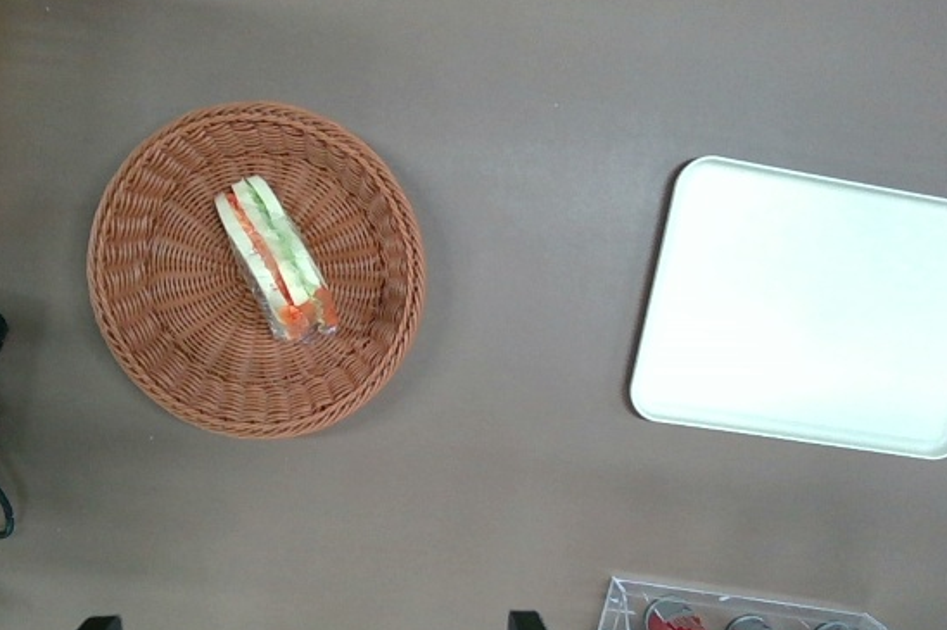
Q: If an object at the centre and the basket at pixel <154, 337> were listed from left to right, would the basket at pixel <154, 337> be listed after or before the centre object?
Options: before | after
A: before
Q: If we cropped this photo down to only its right half, would the basket at pixel <154, 337> still be in it?
Options: yes | no
A: no
